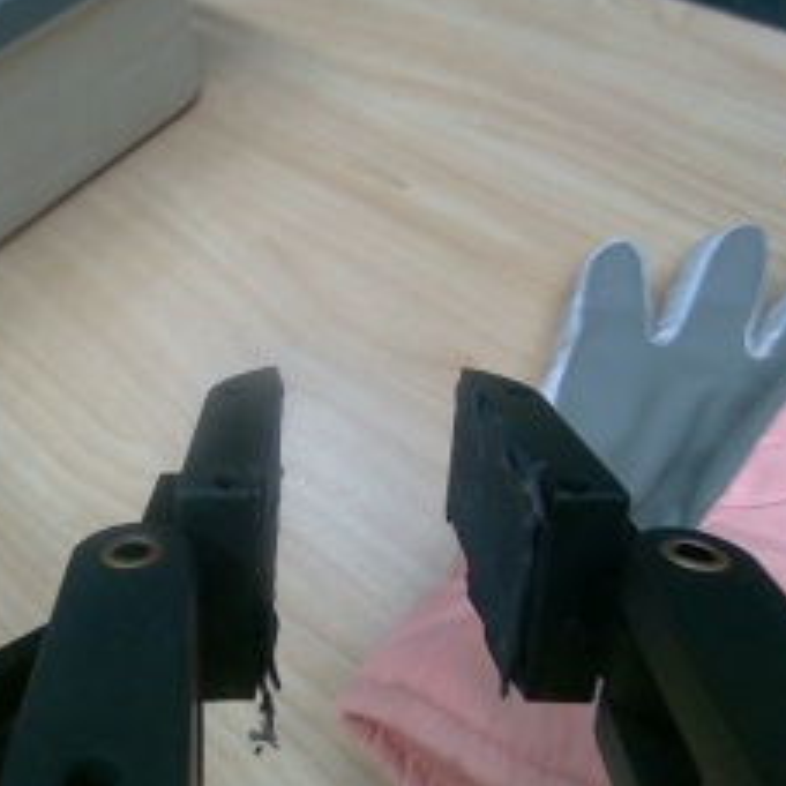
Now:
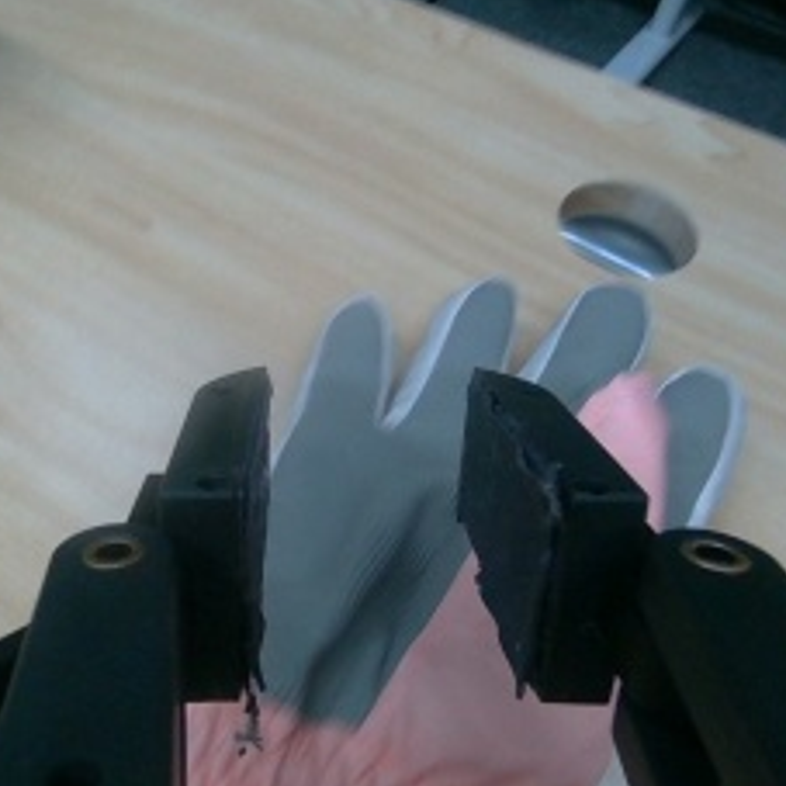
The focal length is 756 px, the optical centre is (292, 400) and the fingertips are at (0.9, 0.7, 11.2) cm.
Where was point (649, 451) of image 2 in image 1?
out of view
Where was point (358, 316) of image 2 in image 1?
[617, 256]
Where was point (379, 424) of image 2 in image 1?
[651, 341]
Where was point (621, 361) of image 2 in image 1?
out of view
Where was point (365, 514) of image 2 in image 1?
[654, 409]
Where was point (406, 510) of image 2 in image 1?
[691, 407]
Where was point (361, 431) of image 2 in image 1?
[639, 345]
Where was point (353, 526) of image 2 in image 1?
[643, 417]
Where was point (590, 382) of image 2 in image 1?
out of view
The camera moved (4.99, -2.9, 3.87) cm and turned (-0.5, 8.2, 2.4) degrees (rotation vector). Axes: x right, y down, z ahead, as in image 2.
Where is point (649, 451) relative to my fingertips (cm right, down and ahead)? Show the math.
Match in image 1: out of view, so can't triangulate
Depth by eye ≈ 15.7 cm
Right of the camera = (x − centre x) × depth / focal length = (649 − 292) × 15.7 / 756 = 7.4 cm
Down from the camera = (y − centre y) × depth / focal length = (451 − 400) × 15.7 / 756 = 1.1 cm
Offset = (right, down, depth) − fingertips = (7.4, 1.1, 15.7) − (0.9, 0.7, 11.2) = (6.5, 0.4, 4.5) cm
Is that point where the fingertips would close? no
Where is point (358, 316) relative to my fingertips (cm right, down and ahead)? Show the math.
Match in image 1: (617, 256)
Lens distortion: small
Without the rotation = (617, 256) rotated by (0.5, -8.2, -2.4) degrees = (490, 246)
Shift in x = 490 − 358 = 132 px
Pixels from centre = 490 − 292 = 198 px
Depth = (focal length × move right − pixels from centre × move ahead) / shift = (756 × 4.99 − 198 × 3.87) / 132 = (3772.44 − 766.26) / 132 = 3006.18 / 132 = 22.8 cm
Right of the camera = (x − centre x) × depth / focal length = (358 − 292) × 22.8 / 756 = 2.0 cm
Down from the camera = (y − centre y) × depth / focal length = (316 − 400) × 22.8 / 756 = -2.5 cm
Offset = (right, down, depth) − fingertips = (2.0, -2.5, 22.8) − (0.9, 0.7, 11.2) = (1.1, -3.2, 11.6) cm
Is that point where the fingertips would close? no
